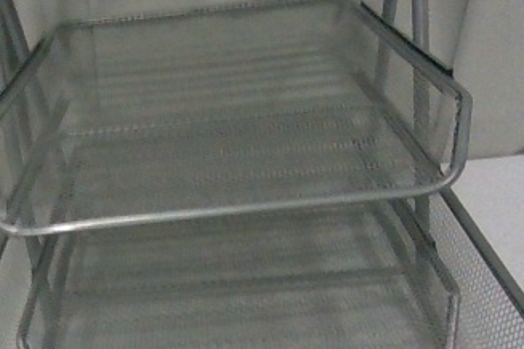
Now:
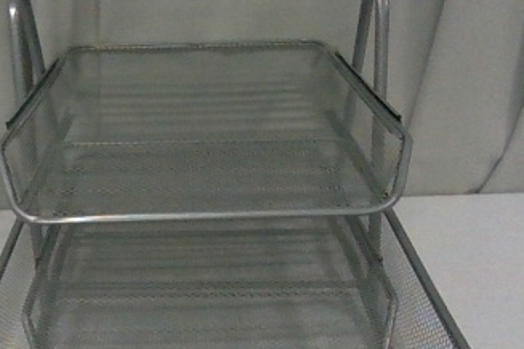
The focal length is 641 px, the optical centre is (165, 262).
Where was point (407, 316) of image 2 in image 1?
[484, 318]
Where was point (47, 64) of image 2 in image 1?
[31, 45]
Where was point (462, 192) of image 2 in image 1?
[511, 153]
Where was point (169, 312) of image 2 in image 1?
[190, 317]
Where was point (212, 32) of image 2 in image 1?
out of view
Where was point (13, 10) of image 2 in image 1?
out of view
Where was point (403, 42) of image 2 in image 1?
out of view
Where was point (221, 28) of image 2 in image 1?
out of view
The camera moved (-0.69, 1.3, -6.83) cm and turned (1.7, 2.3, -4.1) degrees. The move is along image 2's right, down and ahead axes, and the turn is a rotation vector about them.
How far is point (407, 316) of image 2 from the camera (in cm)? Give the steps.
Same point in image 1: (484, 318)
Lens distortion: small
With the camera's turn undone = (484, 318) rotated by (-1.7, -2.3, 4.1) degrees = (448, 357)
Shift in x = 448 − 407 = 41 px
Pixels from centre = 448 − 165 = 283 px
Depth = (focal length × move right − pixels from centre × move ahead) ÷ shift = (641 × (-0.69) − 283 × (-6.83)) ÷ 41 = (-442.29 − (-1932.89)) ÷ 41 = 1490.6 ÷ 41 = 36.4 cm
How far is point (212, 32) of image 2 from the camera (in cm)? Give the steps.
Same point in image 1: out of view, so can't triangulate
Depth by eye ≈ 63.4 cm
